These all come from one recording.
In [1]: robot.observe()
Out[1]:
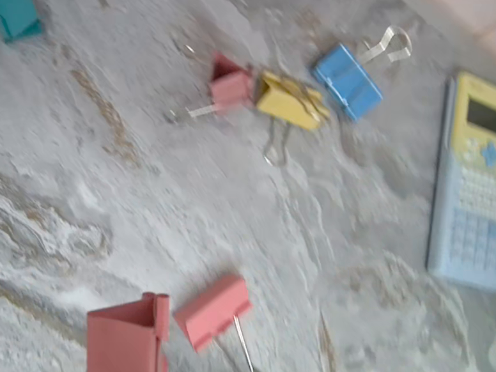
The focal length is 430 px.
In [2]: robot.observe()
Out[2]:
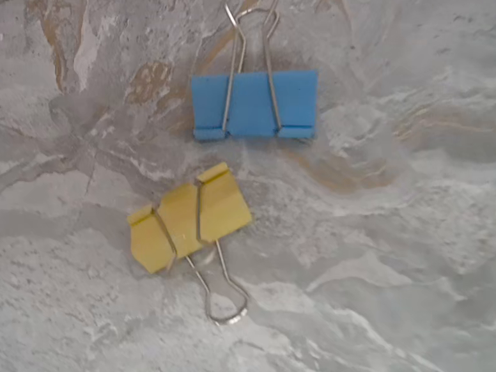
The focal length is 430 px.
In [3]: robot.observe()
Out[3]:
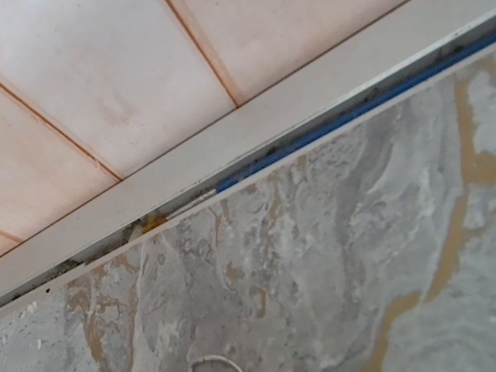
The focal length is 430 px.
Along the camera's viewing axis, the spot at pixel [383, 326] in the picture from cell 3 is 11.8 centimetres out.
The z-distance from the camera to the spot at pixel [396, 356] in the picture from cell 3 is 11.4 centimetres.
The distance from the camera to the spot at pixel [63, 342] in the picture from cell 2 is 18.4 centimetres.
